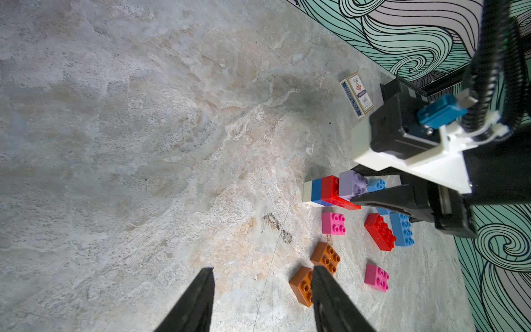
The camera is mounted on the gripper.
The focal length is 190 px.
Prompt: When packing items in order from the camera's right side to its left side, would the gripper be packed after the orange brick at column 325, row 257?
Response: yes

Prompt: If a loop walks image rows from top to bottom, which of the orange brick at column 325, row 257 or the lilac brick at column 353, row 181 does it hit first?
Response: the lilac brick

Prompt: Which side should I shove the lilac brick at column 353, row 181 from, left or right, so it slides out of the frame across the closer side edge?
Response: left

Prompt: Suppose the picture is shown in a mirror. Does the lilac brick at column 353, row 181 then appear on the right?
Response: no

